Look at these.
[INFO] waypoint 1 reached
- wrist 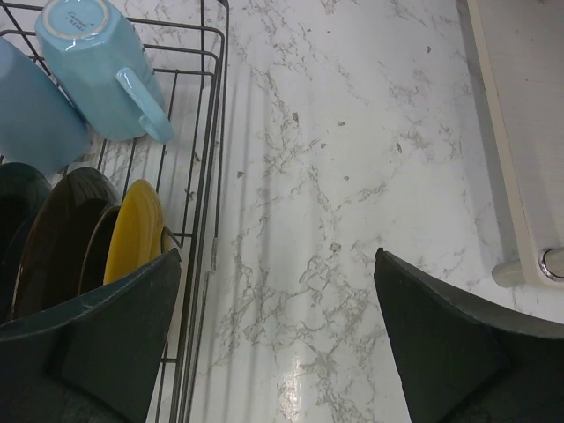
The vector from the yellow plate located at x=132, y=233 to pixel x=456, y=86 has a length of 44.8cm.
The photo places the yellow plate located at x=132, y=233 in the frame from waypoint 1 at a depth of 20.1cm.
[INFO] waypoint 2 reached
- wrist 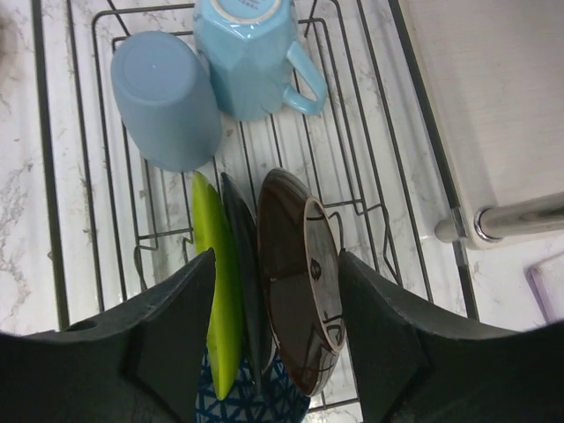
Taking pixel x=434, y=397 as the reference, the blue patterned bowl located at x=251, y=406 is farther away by 18.7cm.
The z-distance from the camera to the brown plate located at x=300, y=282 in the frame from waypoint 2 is 20.0cm.
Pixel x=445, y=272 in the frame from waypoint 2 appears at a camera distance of 34.4cm.
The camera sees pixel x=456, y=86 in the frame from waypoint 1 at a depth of 45.6cm.
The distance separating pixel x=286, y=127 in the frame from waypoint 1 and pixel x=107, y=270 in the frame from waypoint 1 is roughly 27.7cm.
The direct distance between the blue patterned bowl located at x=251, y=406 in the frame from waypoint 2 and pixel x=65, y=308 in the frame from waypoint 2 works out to 18.5cm.
